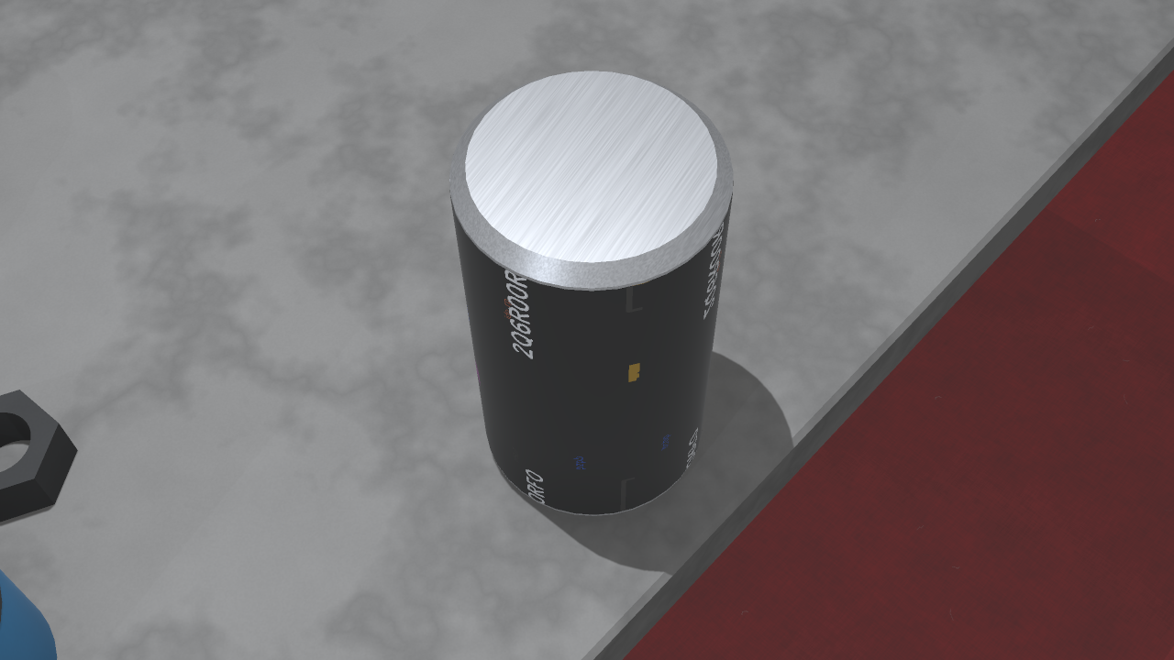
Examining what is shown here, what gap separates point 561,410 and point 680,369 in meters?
0.032

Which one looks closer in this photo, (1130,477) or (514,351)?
(514,351)

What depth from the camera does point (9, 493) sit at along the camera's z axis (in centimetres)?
37.3

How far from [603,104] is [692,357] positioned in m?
0.068

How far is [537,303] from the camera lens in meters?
0.292

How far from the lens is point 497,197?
29.3 cm

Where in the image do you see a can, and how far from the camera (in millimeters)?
(592, 282), 283 millimeters

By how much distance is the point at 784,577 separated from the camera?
1278mm

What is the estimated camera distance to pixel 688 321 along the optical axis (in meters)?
0.311

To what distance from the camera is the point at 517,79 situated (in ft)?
1.581

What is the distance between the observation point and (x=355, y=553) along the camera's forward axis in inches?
14.83

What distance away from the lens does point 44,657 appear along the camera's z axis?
0.350 meters

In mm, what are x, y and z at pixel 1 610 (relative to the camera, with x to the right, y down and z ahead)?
(-147, 70, 326)

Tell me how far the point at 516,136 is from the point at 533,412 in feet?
0.243

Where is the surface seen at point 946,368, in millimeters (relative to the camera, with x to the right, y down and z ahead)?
(391, 42, 1411)

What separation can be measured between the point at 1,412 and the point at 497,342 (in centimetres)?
16.6

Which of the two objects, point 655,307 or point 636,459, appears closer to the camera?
point 655,307
